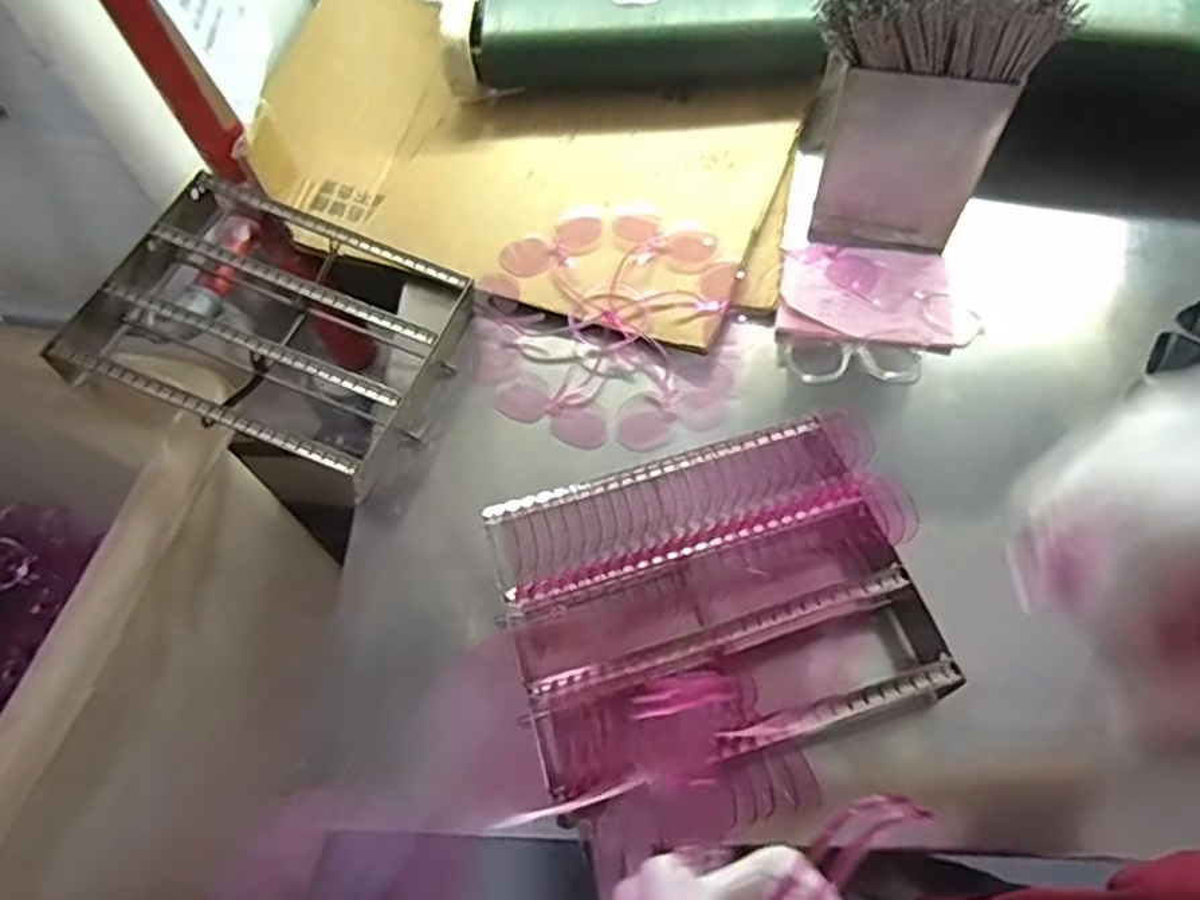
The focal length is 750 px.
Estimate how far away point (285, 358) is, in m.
0.705
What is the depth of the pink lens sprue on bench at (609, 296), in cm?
78.7
